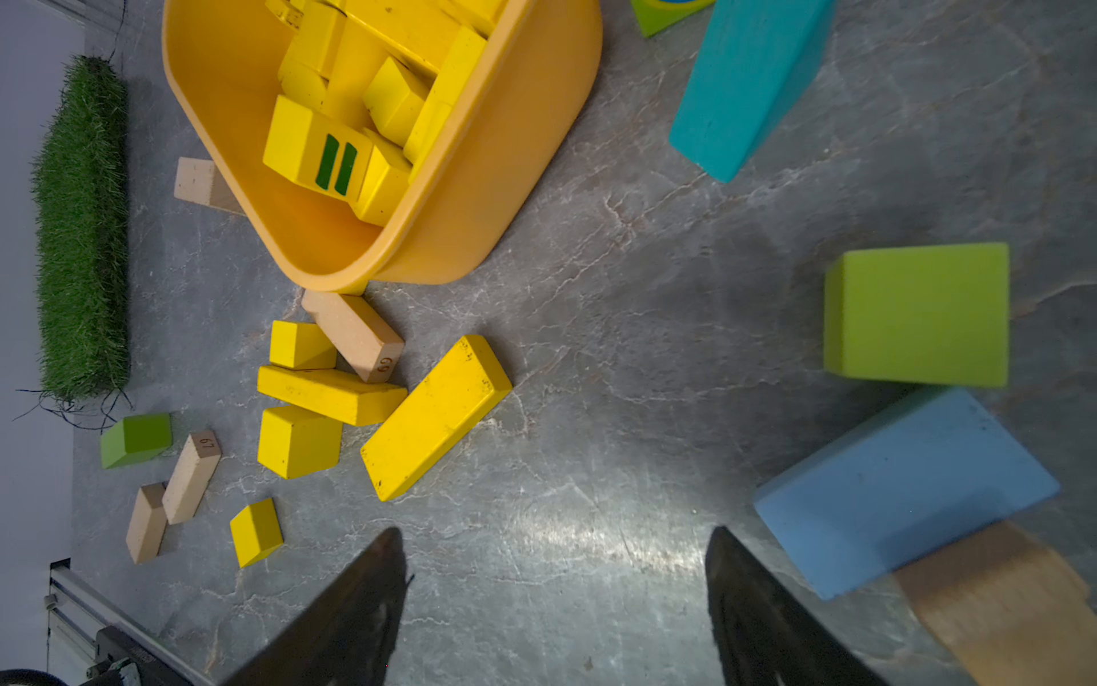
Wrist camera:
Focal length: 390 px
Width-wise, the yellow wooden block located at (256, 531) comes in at 0.032 m.
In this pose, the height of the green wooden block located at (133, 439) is 0.030 m.
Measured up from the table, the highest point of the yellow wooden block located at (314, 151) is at 0.062 m.
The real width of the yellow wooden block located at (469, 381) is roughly 0.032 m.
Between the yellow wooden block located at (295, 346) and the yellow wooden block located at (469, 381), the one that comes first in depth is the yellow wooden block located at (469, 381).
